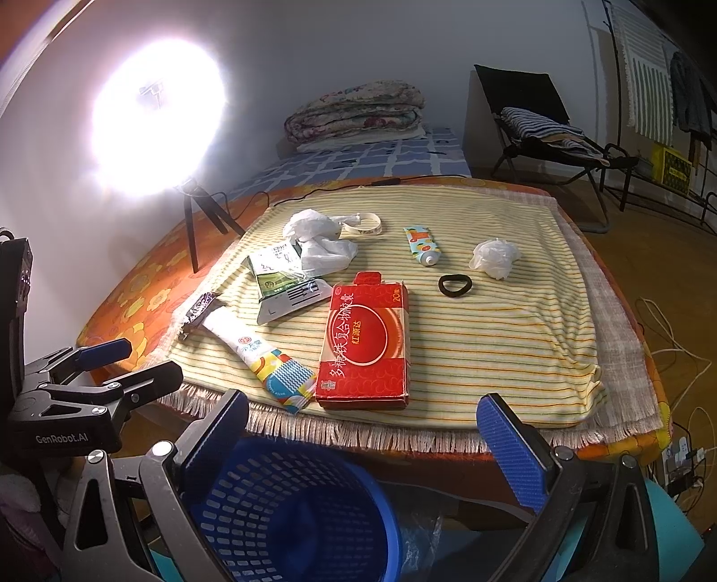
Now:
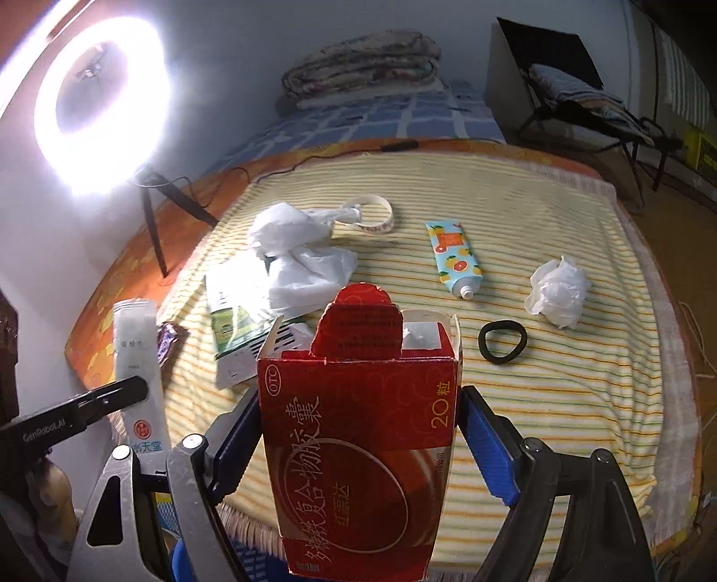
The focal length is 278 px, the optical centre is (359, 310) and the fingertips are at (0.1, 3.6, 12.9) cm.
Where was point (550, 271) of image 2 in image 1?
[485, 243]
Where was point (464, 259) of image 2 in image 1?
[428, 244]
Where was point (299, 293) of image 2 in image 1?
[322, 260]
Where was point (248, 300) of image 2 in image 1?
[283, 268]
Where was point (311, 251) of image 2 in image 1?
[328, 239]
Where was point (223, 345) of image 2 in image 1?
[266, 292]
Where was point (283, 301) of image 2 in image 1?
[311, 265]
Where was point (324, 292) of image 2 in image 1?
[339, 260]
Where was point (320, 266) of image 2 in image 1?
[336, 246]
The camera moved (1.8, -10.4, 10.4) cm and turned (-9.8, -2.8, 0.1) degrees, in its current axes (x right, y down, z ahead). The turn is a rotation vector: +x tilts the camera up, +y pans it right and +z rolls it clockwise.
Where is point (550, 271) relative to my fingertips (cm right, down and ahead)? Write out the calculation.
Match in image 1: (485, 243)
Lens distortion: large, but it mostly cancels out here
Corrected for the turn = (485, 243) rotated by (9.8, 2.8, -0.1) degrees = (510, 187)
Shift in y = 187 − 271 = -84 px
Pixels from centre = 187 − 310 = -123 px
Depth = (focal length × move down − pixels from centre × move ahead) ÷ shift = (278 × (-10.4) − (-123) × 10.4) ÷ (-84) = (-2891.2 − (-1279.2)) ÷ (-84) = -1612 ÷ (-84) = 19.2 cm
Right of the camera ≈ 16.1 cm
Down from the camera ≈ -3.3 cm
Offset = (right, down, depth) − fingertips = (16.1, -3.3, 19.2) − (0.1, 3.6, 12.9) = (16.0, -6.9, 6.3) cm
Would closing now pinch that exact spot? no
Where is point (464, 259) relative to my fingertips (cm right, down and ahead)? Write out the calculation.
Match in image 1: (428, 244)
Lens distortion: small
Corrected for the turn = (428, 244) rotated by (9.8, 2.8, -0.1) degrees = (447, 190)
Shift in y = 190 − 259 = -69 px
Pixels from centre = 190 − 310 = -120 px
Depth = (focal length × move down − pixels from centre × move ahead) ÷ shift = (278 × (-10.4) − (-120) × 10.4) ÷ (-69) = (-2891.2 − (-1248)) ÷ (-69) = -1643.2 ÷ (-69) = 23.8 cm
Right of the camera ≈ 9.6 cm
Down from the camera ≈ -4.7 cm
Offset = (right, down, depth) − fingertips = (9.6, -4.7, 23.8) − (0.1, 3.6, 12.9) = (9.5, -8.3, 10.9) cm
Would closing now pinch that exact spot? no
